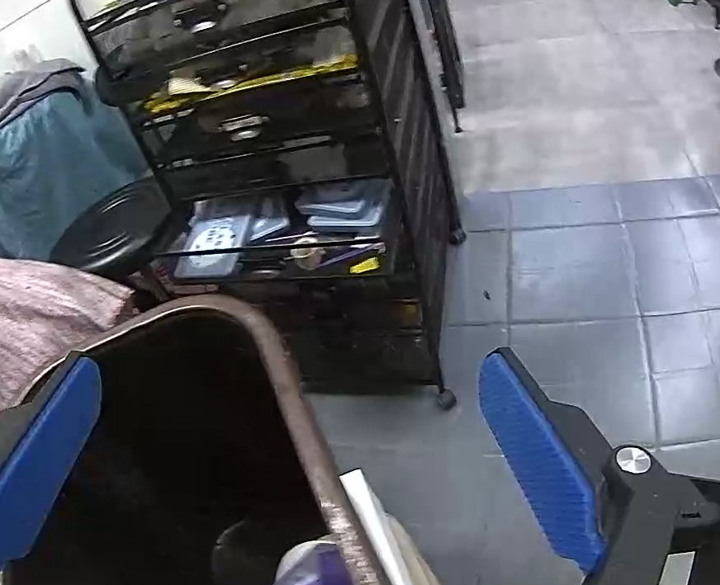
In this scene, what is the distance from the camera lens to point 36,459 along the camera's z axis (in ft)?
0.25

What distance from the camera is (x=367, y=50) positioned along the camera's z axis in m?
0.49

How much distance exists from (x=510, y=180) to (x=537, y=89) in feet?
2.07

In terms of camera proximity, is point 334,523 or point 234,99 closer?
point 334,523

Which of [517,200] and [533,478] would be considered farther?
[517,200]

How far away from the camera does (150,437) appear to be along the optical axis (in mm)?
383

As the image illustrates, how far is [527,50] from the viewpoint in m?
2.12

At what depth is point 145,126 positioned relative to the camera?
0.62m

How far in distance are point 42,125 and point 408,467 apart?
100.5cm

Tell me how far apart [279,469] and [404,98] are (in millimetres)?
493

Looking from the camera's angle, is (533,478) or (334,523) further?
(334,523)

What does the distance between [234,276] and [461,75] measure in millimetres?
1809

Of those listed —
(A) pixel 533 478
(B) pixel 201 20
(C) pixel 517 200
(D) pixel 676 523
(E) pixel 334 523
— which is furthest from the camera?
(C) pixel 517 200

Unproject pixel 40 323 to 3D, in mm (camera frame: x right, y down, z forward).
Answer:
(-267, 35, 369)

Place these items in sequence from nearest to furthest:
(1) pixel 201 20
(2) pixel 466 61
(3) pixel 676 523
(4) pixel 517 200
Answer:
1. (3) pixel 676 523
2. (1) pixel 201 20
3. (4) pixel 517 200
4. (2) pixel 466 61

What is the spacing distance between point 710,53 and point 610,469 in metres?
2.54

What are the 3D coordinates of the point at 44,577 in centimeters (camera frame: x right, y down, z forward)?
(-18.7, 19.1, 23.9)

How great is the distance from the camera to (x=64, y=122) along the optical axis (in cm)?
92.9

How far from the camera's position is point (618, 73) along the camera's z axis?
176.9cm

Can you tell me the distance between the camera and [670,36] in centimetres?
192.7

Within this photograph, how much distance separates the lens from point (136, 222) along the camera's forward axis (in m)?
0.84

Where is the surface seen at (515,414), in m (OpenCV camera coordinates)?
(0.032, 0.026, 0.100)

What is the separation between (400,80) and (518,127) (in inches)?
46.00
